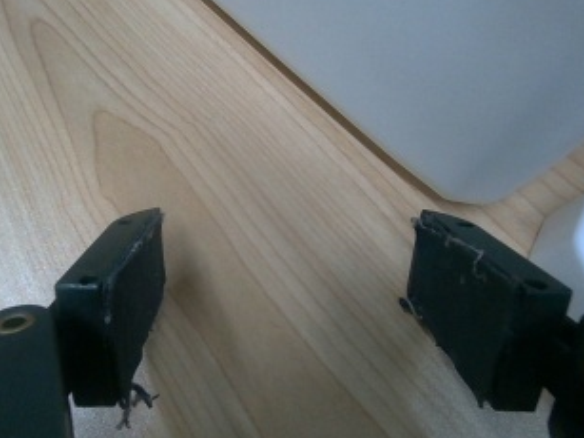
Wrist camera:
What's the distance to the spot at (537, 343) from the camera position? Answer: 69 mm
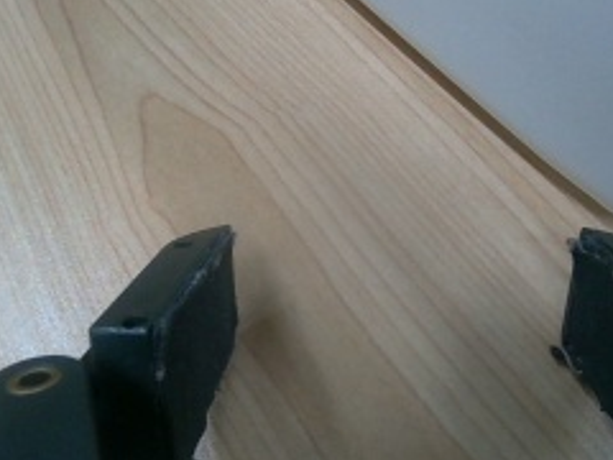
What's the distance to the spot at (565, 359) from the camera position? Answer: 100 mm
